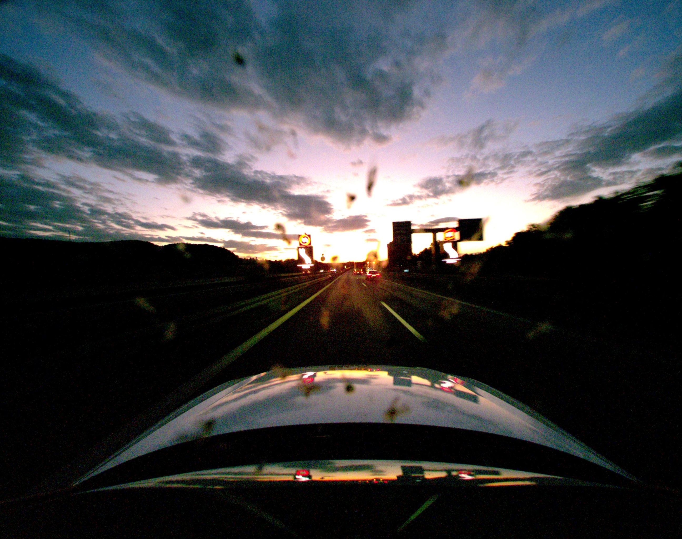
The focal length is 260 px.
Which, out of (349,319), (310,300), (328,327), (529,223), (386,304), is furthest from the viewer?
(529,223)

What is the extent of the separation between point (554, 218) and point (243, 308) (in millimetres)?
56972

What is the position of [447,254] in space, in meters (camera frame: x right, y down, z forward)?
(10.98, -1.41, 27.61)

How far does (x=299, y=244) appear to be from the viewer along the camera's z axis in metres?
28.1

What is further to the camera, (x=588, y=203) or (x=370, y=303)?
(x=588, y=203)

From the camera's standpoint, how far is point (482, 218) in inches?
1538

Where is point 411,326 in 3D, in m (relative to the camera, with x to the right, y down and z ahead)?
(1.73, 1.52, 6.74)

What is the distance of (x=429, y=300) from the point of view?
12.6 metres

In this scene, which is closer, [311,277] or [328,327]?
[328,327]

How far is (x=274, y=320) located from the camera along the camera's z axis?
25.5 ft

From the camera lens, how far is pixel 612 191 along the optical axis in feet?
118

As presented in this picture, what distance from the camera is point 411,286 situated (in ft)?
74.3

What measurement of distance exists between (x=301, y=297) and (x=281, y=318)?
238 inches

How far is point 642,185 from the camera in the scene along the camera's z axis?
30.8m

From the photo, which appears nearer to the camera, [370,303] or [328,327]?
[328,327]

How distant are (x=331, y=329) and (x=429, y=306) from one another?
544 centimetres

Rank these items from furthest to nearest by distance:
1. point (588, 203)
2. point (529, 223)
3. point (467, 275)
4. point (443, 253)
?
point (529, 223), point (588, 203), point (443, 253), point (467, 275)

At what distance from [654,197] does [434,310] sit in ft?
108

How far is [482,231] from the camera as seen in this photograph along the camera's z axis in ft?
128

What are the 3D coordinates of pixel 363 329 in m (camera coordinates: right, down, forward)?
(0.46, 1.56, 6.58)

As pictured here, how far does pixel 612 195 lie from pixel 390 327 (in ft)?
158

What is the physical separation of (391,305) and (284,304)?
4.49 metres

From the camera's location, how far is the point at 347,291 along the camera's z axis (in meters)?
18.3
